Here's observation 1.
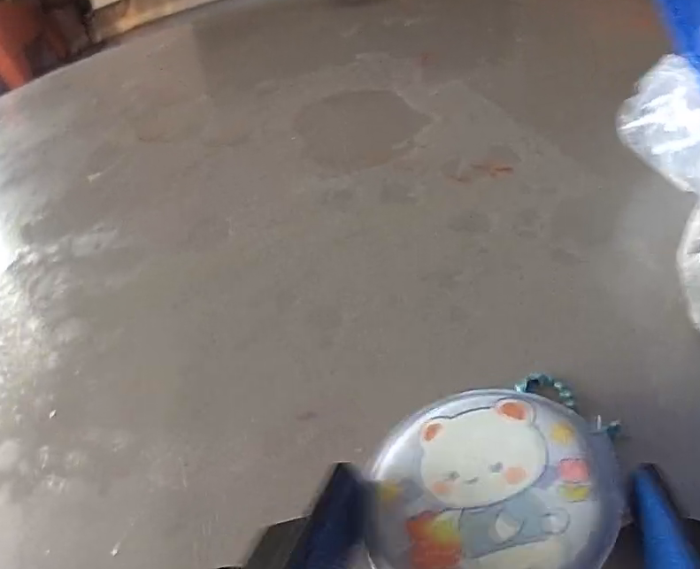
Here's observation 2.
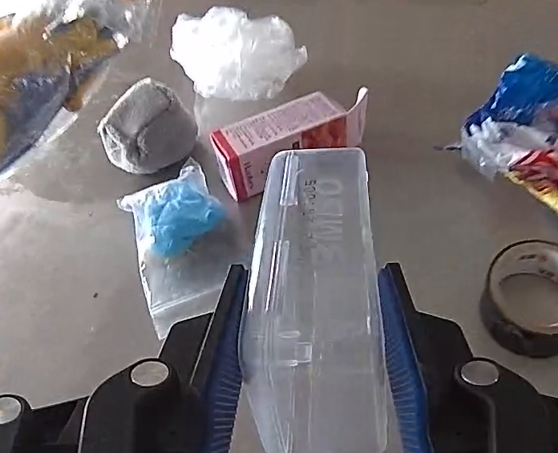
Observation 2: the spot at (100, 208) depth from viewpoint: 26.7 cm
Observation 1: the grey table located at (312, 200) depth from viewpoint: 23.2 cm
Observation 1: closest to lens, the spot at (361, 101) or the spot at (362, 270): the spot at (362, 270)
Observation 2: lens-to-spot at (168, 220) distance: 21.8 cm
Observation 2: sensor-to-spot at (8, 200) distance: 28.4 cm
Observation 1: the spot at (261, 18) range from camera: 48.4 cm
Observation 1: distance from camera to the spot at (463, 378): 15.3 cm
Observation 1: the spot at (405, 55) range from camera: 34.1 cm
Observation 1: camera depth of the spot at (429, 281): 18.4 cm
